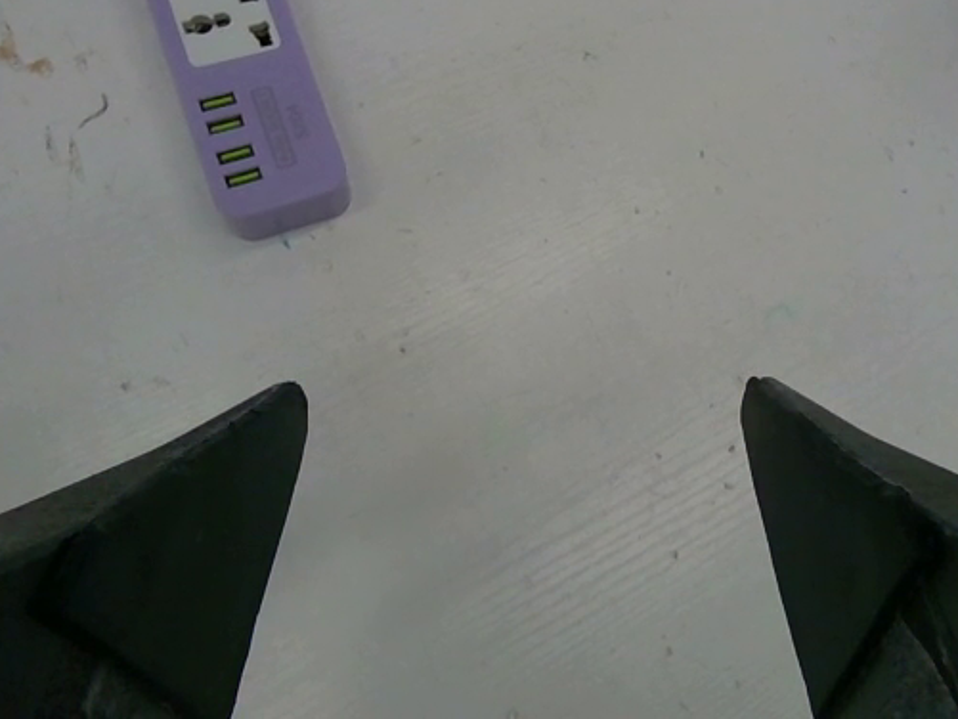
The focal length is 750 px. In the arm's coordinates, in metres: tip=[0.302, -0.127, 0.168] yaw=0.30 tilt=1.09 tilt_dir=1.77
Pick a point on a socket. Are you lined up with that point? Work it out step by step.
Socket: pixel (220, 12)
Going straight down, the gripper lands at: (466, 420)
Error right in the picture ≈ -0.102 m
Error up in the picture ≈ 0.150 m
Picture right, in the arm's axes = (cos(yaw), sin(yaw)) = (cos(0.30), sin(0.30)) = (0.955, 0.296)
Picture up, in the arm's axes = (-sin(yaw), cos(yaw)) = (-0.296, 0.955)
Move = error right * picture right + error up * picture up = -0.102 * (0.955, 0.296) + 0.150 * (-0.296, 0.955) = (-0.142, 0.113) m
Target = tip + move = (0.302, -0.127) + (-0.142, 0.113) = (0.160, -0.014) m
Distance to move = sqrt((-0.142)^2 + 0.113^2) = 0.181 m
Lined up (within 0.02 m)? 0.181 >= 0.02, so no
